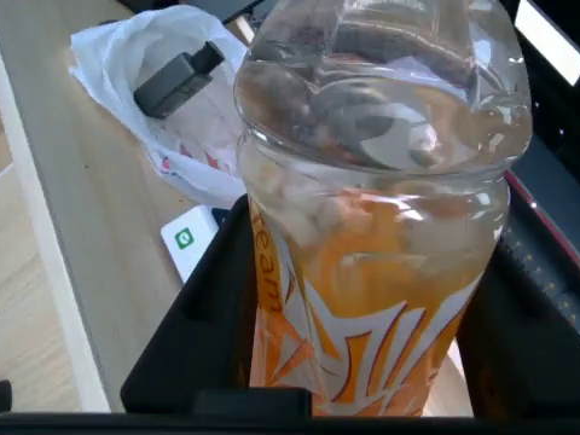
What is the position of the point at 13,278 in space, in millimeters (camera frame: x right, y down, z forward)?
(-230, 51, 349)

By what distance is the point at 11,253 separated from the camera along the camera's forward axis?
356 millimetres

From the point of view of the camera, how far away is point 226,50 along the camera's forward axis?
678 millimetres

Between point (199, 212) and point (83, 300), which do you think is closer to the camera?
point (83, 300)

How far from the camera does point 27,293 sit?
0.339 metres

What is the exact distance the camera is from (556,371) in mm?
68

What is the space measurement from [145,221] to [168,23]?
332mm

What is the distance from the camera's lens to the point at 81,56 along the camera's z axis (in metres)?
0.512

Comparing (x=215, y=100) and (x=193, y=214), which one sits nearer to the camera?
(x=193, y=214)

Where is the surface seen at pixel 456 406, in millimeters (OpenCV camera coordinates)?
(262, 298, 602)

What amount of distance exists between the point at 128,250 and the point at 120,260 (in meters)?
0.019

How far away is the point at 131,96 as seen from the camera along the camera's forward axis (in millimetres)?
580

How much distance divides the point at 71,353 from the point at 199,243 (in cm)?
16.1

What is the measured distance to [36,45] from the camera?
49.4 centimetres

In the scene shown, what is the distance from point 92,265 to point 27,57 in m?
0.276

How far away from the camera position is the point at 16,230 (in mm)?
358

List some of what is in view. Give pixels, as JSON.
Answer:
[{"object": "orange printed label", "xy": [300, 340]}]

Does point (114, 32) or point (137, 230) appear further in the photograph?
point (114, 32)
